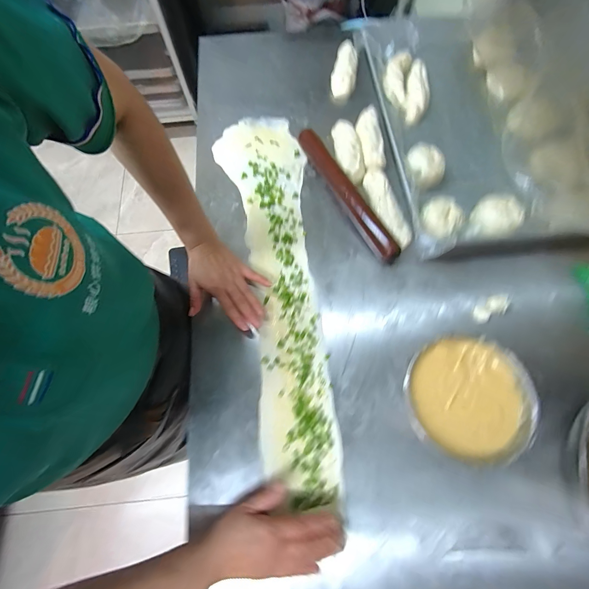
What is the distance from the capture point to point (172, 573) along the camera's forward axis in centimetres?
32.3

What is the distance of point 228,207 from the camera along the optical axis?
1.916 ft

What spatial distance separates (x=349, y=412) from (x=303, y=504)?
13.7cm

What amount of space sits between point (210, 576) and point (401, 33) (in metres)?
1.08

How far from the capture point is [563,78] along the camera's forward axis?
552 millimetres

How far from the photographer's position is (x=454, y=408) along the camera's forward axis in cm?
40.2

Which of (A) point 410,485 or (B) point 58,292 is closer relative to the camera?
(B) point 58,292

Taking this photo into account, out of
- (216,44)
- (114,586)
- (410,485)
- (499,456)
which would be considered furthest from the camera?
(216,44)

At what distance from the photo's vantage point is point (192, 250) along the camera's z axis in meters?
0.47

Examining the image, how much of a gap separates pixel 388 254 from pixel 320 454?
13.39 inches

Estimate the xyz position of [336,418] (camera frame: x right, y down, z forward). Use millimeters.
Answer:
(64, 189, 447)

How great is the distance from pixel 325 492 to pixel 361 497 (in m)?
0.05

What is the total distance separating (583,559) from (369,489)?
28.7 cm

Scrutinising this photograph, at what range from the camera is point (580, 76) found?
53.5cm

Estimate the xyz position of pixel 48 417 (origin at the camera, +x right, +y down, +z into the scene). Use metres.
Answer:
(-0.162, 0.081, 0.194)

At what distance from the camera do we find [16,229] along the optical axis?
164mm

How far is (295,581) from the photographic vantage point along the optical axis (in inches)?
16.84

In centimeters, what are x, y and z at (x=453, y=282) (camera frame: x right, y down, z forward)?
(33.2, -2.5, 61.6)

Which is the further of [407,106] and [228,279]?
[407,106]

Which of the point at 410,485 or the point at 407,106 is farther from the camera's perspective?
the point at 407,106

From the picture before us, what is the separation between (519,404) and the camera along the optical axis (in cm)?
39.5

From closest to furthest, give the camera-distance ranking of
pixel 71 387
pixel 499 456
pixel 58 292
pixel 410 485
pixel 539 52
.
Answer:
pixel 58 292 → pixel 71 387 → pixel 499 456 → pixel 410 485 → pixel 539 52

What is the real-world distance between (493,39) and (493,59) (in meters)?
0.05
